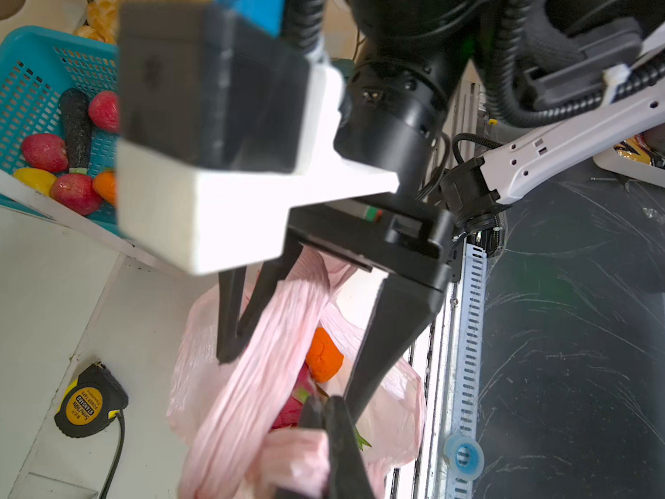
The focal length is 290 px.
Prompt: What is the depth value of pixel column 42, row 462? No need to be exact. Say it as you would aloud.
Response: thirty-eight centimetres

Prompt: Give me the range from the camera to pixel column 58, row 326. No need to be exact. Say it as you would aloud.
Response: twenty-eight centimetres

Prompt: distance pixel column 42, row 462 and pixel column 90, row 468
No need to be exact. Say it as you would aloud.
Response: six centimetres

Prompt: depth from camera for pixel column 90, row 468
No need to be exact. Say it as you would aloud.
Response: thirty-eight centimetres

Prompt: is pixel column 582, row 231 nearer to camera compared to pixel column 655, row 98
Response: no

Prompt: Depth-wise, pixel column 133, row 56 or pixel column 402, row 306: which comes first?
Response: pixel column 133, row 56

